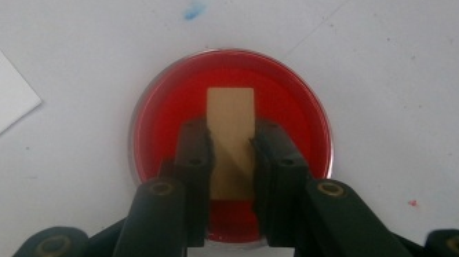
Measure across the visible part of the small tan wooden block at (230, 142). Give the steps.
Real size: about 3.4 cm
Endpoints: (230, 88), (230, 198)
Size in pixels = 198 - 88 = 110 px
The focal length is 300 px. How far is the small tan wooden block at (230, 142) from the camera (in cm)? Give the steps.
Distance = focal length * real size / size in pixels = 300 * 3.4 / 110 = 9.3 cm
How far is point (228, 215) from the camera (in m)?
0.10
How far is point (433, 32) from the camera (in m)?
0.15
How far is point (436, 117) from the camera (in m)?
0.14
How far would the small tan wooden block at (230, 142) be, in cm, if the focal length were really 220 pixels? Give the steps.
Distance = focal length * real size / size in pixels = 220 * 3.4 / 110 = 6.8 cm
